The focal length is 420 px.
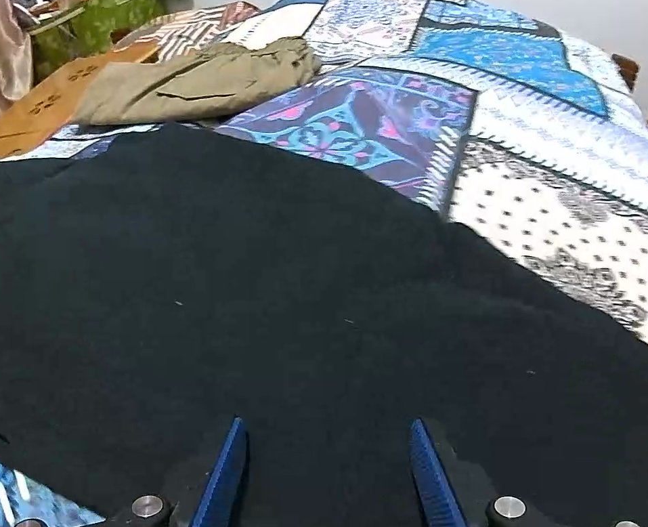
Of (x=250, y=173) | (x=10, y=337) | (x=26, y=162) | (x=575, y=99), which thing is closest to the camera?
(x=10, y=337)

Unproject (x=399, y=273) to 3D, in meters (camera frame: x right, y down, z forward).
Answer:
(0.031, 0.004, 0.174)

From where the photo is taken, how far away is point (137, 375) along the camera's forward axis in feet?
0.46

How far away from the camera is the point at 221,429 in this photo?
10.3 centimetres

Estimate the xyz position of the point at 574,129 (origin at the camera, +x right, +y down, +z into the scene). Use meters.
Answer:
(0.244, -0.142, 0.348)

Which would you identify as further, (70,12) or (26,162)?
(70,12)

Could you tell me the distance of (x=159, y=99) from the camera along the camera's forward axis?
455mm

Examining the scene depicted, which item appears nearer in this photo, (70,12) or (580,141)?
(580,141)

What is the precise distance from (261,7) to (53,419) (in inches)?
70.66

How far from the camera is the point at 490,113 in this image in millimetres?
351

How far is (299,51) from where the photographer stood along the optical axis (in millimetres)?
494

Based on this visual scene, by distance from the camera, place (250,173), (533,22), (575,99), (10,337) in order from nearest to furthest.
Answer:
(10,337), (250,173), (575,99), (533,22)

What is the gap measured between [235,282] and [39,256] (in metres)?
0.12

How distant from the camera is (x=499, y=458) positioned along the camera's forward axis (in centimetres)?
11.7

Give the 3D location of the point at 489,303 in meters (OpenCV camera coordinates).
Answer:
(0.068, 0.015, 0.161)

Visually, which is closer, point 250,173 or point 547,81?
point 250,173

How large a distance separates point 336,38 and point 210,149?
0.45 m

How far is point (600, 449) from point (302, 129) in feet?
1.00

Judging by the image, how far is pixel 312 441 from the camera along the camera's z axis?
0.399 feet

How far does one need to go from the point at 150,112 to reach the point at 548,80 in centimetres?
45.0

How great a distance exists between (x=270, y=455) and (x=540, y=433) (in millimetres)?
92

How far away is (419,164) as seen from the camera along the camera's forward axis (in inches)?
11.99

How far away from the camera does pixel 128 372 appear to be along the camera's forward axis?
0.14 m
